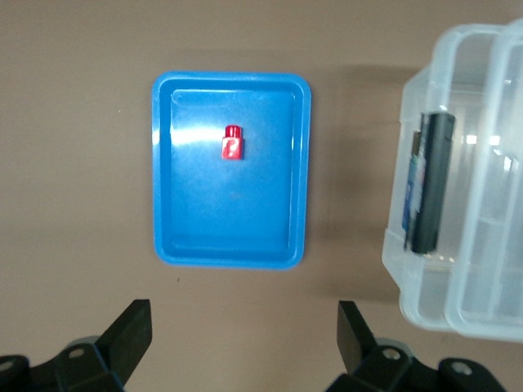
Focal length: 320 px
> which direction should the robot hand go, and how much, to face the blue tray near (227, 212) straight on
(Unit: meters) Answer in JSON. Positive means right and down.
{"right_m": -0.057, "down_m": -0.002}
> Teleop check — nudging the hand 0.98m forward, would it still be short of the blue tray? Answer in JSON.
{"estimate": false}
